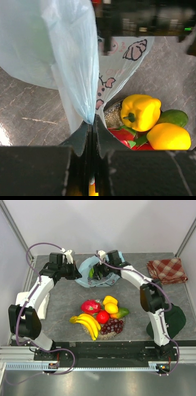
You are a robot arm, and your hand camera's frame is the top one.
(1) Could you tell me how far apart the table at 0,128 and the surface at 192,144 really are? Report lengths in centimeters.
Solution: 53.9 cm
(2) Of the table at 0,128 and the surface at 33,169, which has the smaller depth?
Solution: the surface at 33,169
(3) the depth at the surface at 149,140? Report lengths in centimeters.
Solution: 33.2 cm
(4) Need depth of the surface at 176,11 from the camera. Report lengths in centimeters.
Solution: 18.0 cm
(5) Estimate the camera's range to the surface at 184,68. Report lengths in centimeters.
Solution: 49.3 cm
